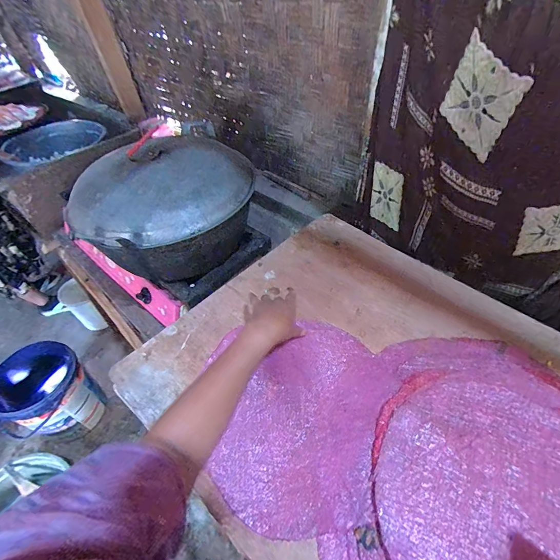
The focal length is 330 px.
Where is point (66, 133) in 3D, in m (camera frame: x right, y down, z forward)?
(-1.045, -0.719, 1.601)

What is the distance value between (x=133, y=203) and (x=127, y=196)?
0.024m

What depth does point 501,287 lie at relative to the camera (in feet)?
2.294

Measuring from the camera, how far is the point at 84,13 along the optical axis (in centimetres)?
142.3

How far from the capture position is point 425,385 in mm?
546

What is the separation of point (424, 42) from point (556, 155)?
0.908 feet

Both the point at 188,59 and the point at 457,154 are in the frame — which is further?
the point at 188,59

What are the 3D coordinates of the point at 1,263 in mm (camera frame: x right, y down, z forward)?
(-1286, -75, 1510)

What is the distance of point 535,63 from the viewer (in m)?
0.465

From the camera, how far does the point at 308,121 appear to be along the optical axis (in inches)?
38.83

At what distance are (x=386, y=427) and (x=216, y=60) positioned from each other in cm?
124.3

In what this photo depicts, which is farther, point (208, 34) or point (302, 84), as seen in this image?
point (208, 34)

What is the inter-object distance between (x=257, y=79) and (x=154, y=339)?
87.7cm

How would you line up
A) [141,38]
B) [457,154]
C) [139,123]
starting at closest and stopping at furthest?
[457,154], [141,38], [139,123]

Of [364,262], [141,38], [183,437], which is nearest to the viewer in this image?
[183,437]

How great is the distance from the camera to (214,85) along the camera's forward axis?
1.217 m

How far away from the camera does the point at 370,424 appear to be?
1.700ft

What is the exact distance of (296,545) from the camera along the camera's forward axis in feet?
1.420

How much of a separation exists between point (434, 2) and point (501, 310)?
55.6cm

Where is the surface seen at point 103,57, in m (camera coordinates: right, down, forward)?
(-0.794, -1.005, 1.476)

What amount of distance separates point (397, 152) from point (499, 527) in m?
0.648

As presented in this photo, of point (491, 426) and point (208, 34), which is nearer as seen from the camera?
point (491, 426)

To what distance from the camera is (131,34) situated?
1.439 meters
